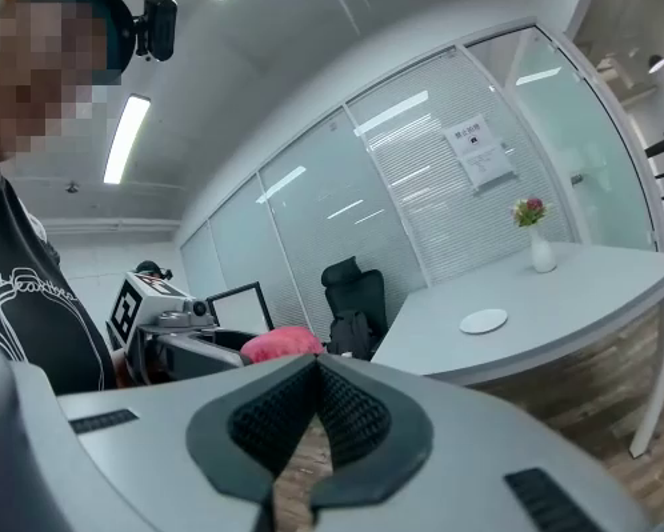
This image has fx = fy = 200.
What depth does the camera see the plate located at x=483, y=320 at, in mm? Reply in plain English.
The plate located at x=483, y=320 is at a depth of 564 mm.
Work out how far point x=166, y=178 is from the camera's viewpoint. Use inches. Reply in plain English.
Relative to the camera, point x=166, y=178 sits at a depth of 105.4 in.
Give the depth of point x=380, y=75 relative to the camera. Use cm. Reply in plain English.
The range from the camera to point x=380, y=75 is 128.1 cm.
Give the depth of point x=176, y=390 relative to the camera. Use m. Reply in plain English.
Point x=176, y=390 has a depth from the camera of 0.064 m.
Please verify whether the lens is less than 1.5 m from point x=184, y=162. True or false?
false
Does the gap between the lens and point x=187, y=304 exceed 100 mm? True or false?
true
